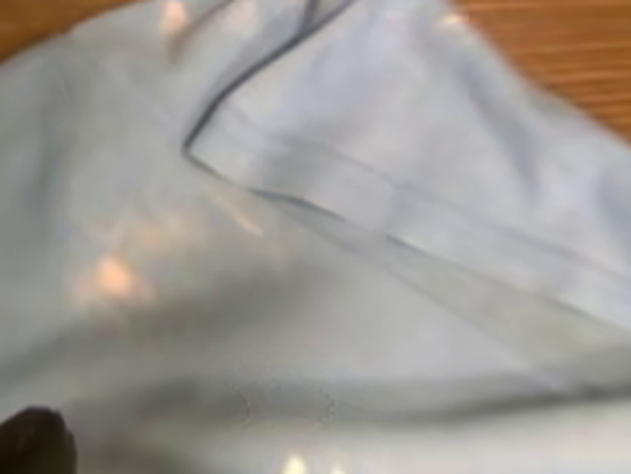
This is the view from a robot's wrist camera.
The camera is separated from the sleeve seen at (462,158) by 25.1 centimetres.
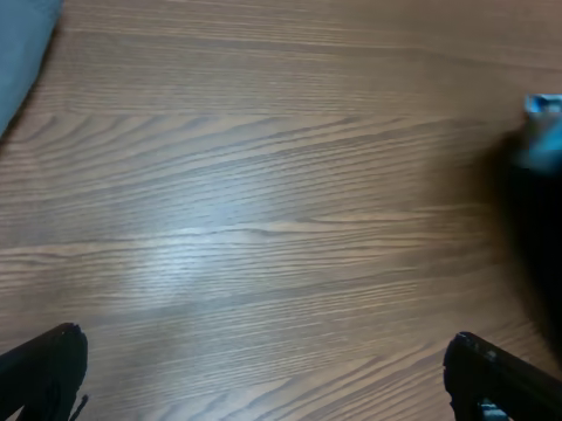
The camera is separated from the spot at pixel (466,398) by 8.8 centimetres.
